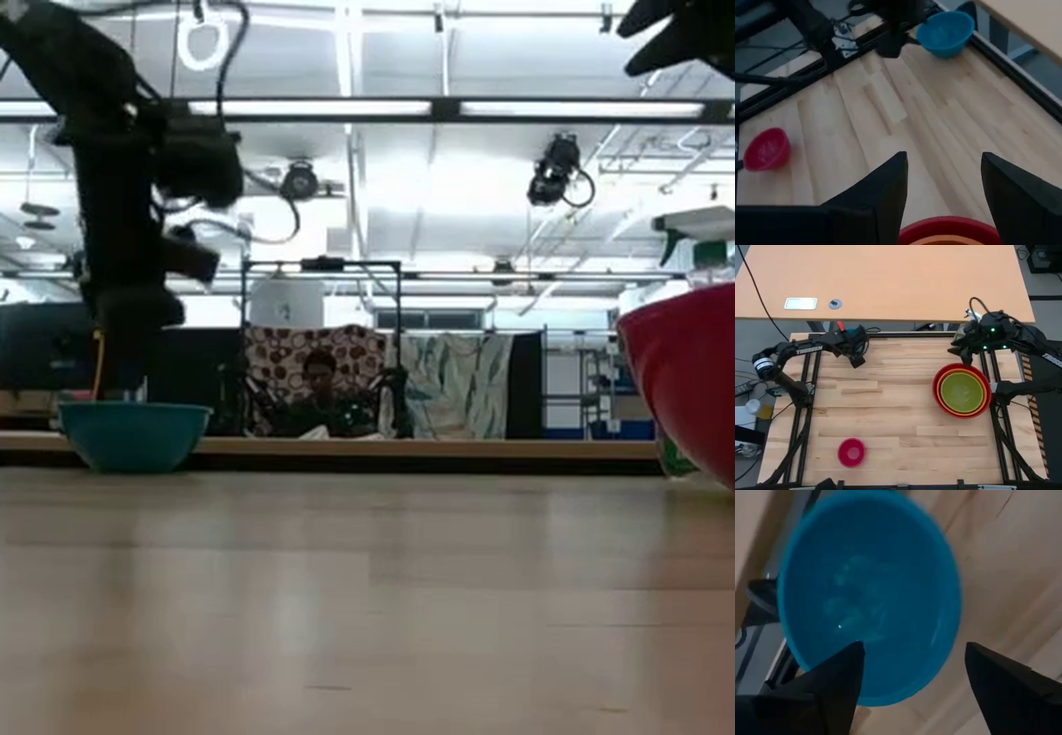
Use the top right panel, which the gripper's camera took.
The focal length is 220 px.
The span of the pink bowl at 766,150 from edge to edge is 110 millimetres.
